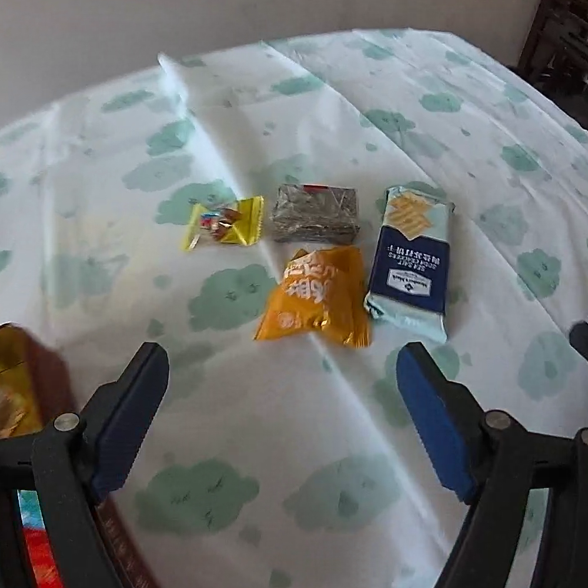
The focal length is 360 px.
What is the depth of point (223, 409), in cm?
19.4
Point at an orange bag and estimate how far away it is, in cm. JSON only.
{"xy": [315, 303], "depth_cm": 20.3}
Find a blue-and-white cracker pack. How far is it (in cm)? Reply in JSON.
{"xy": [413, 264], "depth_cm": 23.6}
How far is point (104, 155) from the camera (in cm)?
32.1
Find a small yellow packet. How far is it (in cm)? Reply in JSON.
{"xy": [223, 222], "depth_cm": 24.7}
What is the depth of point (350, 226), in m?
0.247
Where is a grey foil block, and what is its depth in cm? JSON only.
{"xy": [315, 213], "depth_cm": 24.7}
